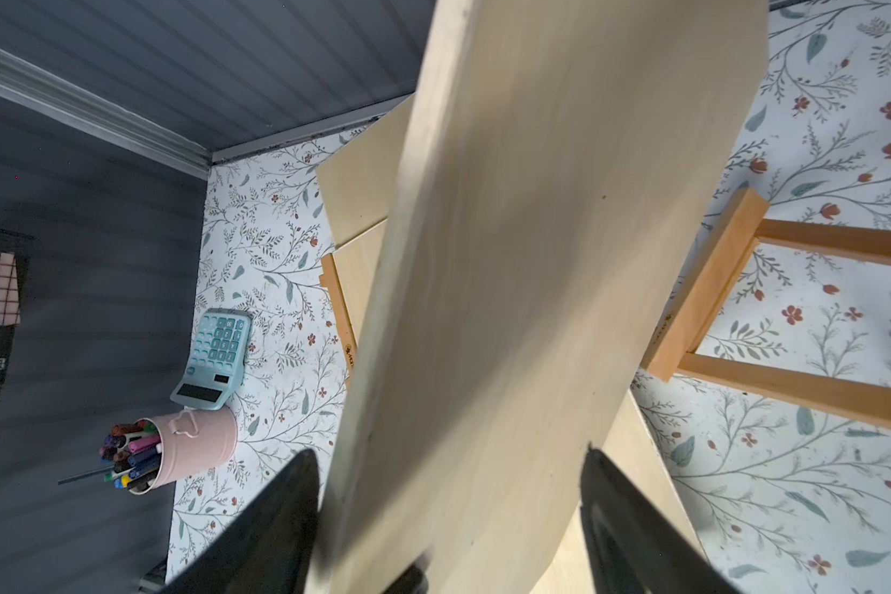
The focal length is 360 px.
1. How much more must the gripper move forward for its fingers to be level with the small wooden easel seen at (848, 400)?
98 mm
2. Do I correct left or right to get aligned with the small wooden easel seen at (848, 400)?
right
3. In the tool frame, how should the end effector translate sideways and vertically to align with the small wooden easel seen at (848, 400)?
233 mm to the right, 74 mm down
